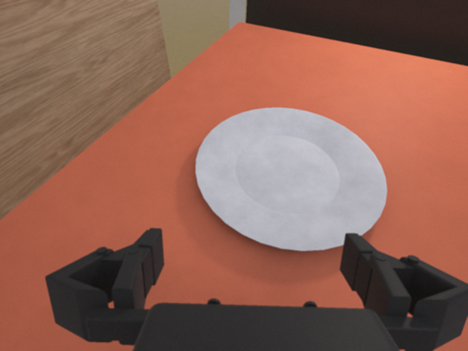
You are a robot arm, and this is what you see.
Would moving the gripper 8.6in in its pointing direction leave it still before the plate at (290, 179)?
(A) No (B) Yes
=> A
Robot, how far forward along the approach axis is the surface at (365, 126) from your fingertips?
(A) 11in (B) 39in (C) 16in (D) 25in
=> A
In your own frame, how far and which ways do you need to move to touch the surface at (465, 331)?
(A) right: 7in, up: 4in and forward: 2in (B) right: 7in, down: 4in and forward: 2in (C) left: 7in, down: 4in and forward: 2in (D) left: 7in, up: 4in and forward: 2in
=> B
How far to the side of the end effector does the plate lie?
(A) right: 2in (B) left: 2in
=> A
